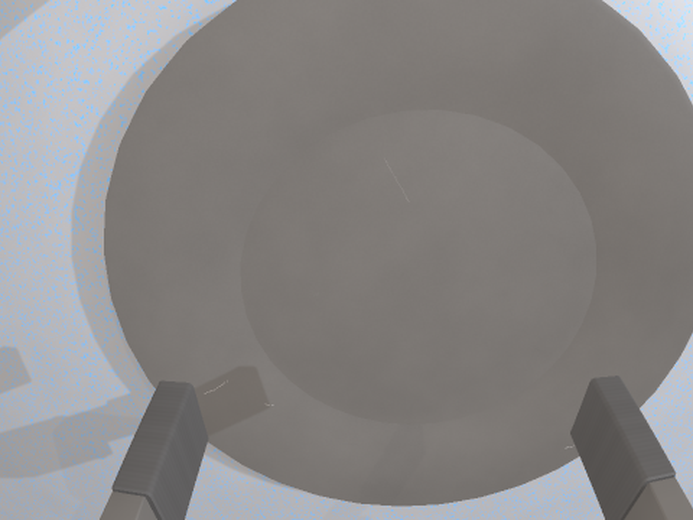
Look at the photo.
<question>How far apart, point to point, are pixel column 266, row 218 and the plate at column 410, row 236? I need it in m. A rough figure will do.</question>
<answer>Around 0.05 metres.</answer>
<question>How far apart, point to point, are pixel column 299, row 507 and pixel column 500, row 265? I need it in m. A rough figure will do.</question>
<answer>Around 0.20 metres.</answer>
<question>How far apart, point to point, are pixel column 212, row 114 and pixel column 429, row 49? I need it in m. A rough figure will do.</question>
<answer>Around 0.07 metres.</answer>
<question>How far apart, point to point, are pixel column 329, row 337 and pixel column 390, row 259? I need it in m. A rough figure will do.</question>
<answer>Around 0.04 metres.</answer>
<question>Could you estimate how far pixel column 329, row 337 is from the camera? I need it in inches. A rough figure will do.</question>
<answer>Around 8 inches.</answer>
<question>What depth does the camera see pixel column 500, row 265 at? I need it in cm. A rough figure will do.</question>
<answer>Around 18 centimetres.</answer>
